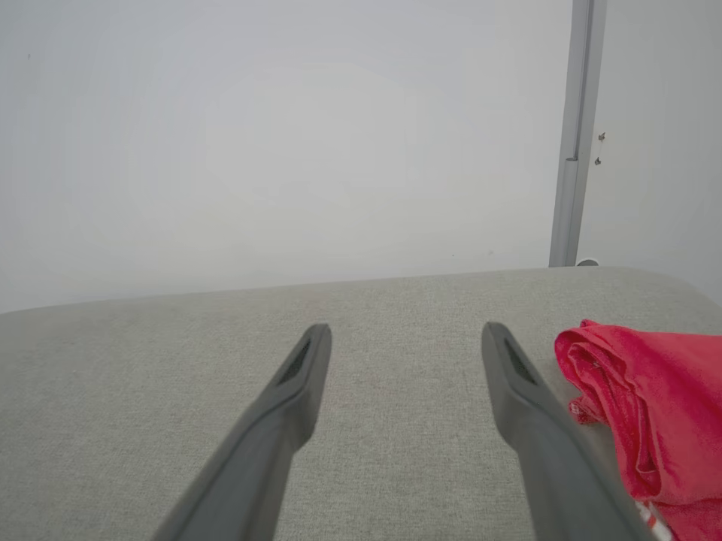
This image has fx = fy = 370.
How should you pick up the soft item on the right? Pinch a fold and lift gently
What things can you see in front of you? I can see a folded red cloth item on a grey surface, pale wall panels with a metal post, and my two gripper fingers.
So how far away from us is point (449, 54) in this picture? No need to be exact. Approx. 506mm
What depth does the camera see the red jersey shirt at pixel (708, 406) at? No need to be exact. Approx. 192mm
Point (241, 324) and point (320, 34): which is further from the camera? Point (320, 34)
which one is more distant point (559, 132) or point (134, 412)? Point (559, 132)
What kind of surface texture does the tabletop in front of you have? Fine grey speckles
